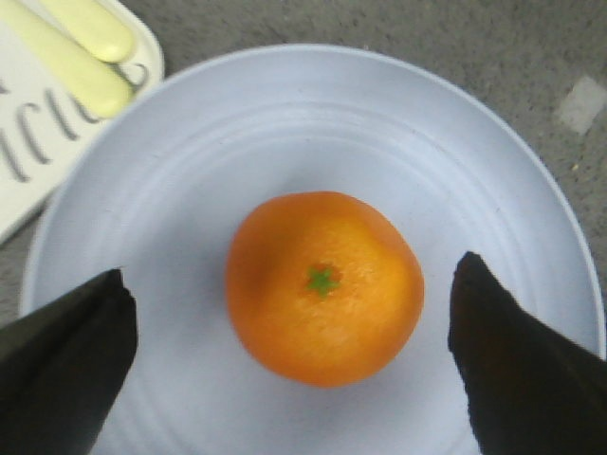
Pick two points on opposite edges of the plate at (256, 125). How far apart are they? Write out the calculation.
Physical size ≈ 22.0 cm
Edge pixels: (32, 249), (587, 249)
Size in the image = 587 - 32 = 555 px
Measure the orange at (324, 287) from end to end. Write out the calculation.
Physical size ≈ 7.1 cm
Edge pixels: (228, 256), (418, 319)
Size in the image = √((418 - 228)² + (319 - 256)²) = 200 px
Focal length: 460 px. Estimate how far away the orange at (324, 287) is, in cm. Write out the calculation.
Distance = focal length · physical size / size in the image = 460 · 7.1 / 200 = 16.3 cm
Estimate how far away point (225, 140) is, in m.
0.219
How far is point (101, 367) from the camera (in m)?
0.088
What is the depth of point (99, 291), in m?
0.087
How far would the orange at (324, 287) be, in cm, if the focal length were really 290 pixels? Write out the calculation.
Distance = focal length · physical size / size in the image = 290 · 7.1 / 200 = 10.3 cm
